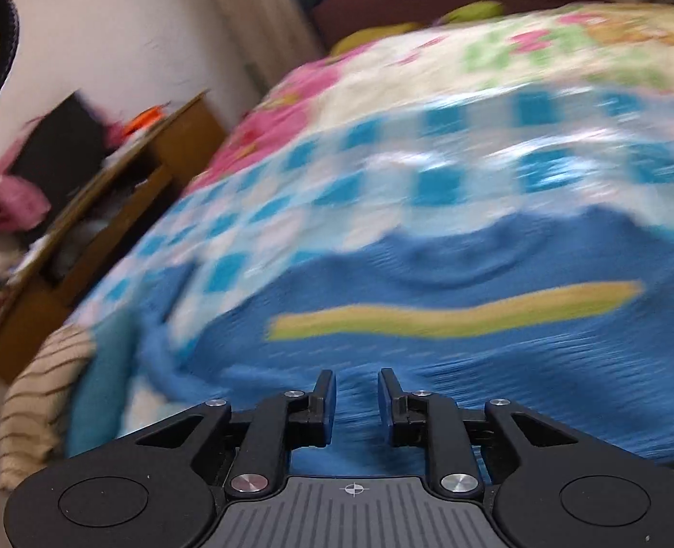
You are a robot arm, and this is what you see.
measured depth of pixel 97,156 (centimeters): 125.3
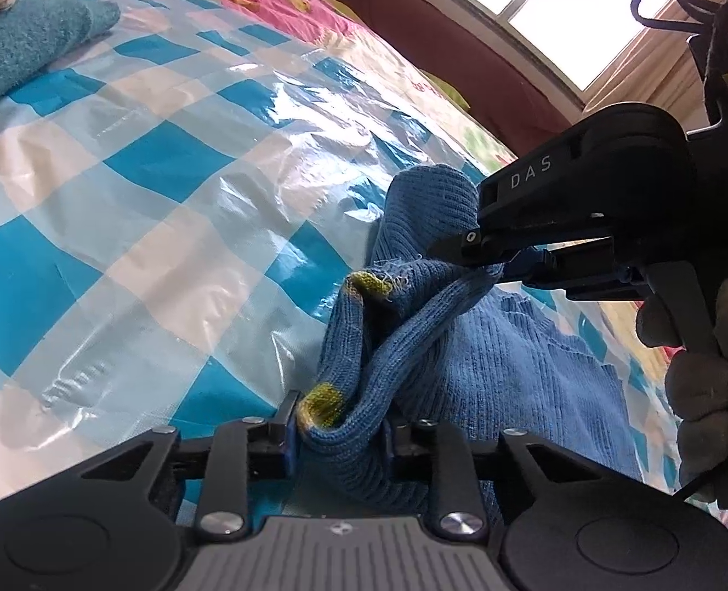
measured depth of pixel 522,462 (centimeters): 7.9
